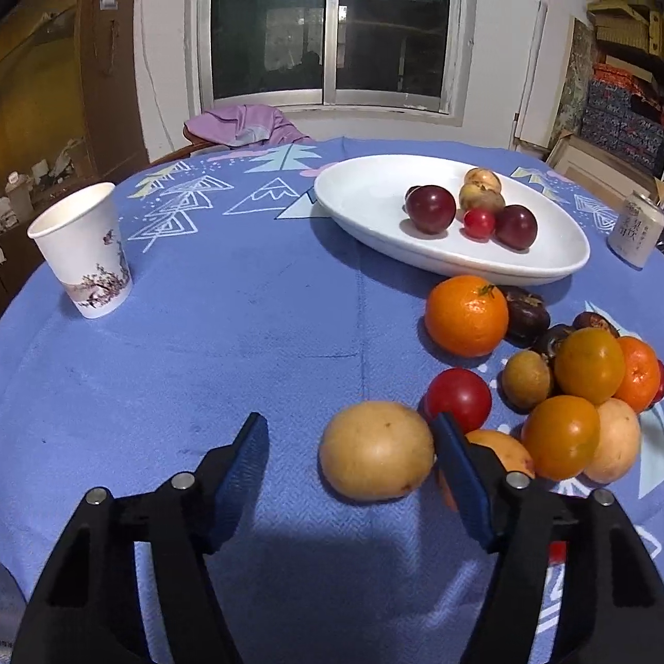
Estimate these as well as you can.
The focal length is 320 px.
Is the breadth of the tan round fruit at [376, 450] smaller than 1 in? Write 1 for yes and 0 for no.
0
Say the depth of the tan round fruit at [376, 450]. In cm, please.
10.4 cm
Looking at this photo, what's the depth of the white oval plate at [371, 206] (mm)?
277 mm
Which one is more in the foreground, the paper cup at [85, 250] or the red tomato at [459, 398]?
The red tomato
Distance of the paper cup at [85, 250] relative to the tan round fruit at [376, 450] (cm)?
20.8 cm
